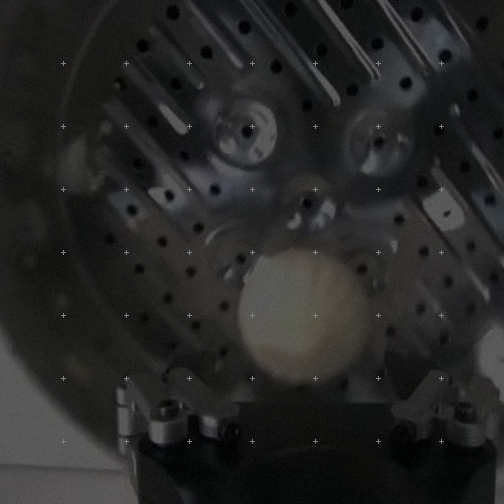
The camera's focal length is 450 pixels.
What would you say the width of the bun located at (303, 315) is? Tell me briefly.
About 7.3 cm.
